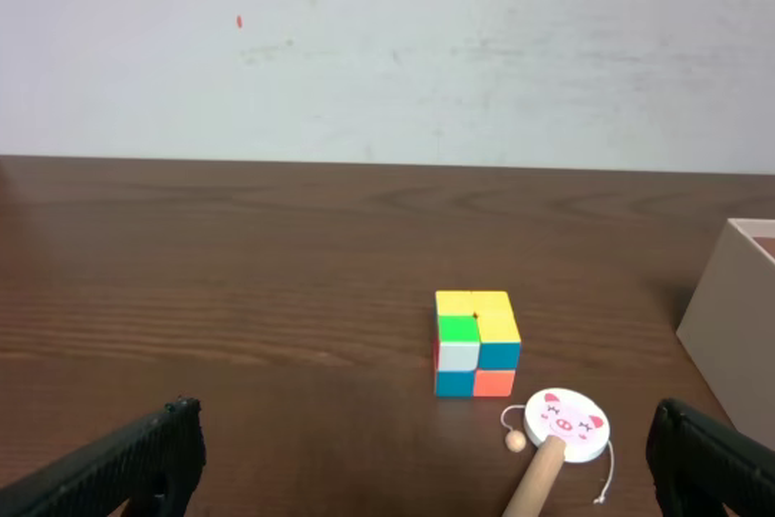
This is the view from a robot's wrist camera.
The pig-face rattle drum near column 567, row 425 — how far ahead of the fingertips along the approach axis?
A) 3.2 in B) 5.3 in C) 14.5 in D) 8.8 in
B) 5.3 in
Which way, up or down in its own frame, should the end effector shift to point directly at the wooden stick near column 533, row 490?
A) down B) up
A) down
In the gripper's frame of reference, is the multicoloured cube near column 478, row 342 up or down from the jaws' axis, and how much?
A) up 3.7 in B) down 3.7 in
B) down 3.7 in
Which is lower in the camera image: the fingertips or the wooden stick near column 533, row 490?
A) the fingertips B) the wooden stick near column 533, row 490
B) the wooden stick near column 533, row 490
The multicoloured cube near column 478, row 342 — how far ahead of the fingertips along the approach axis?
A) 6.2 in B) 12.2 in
A) 6.2 in
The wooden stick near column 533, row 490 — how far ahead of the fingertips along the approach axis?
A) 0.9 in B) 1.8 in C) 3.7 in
C) 3.7 in
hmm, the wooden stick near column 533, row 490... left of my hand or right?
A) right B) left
A) right
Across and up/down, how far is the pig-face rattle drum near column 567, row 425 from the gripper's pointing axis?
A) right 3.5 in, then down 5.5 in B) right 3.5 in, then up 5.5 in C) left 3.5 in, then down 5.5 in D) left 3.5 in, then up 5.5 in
A) right 3.5 in, then down 5.5 in
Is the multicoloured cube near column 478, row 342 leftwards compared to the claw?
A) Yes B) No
B) No
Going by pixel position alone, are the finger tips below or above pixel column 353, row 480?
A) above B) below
A) above
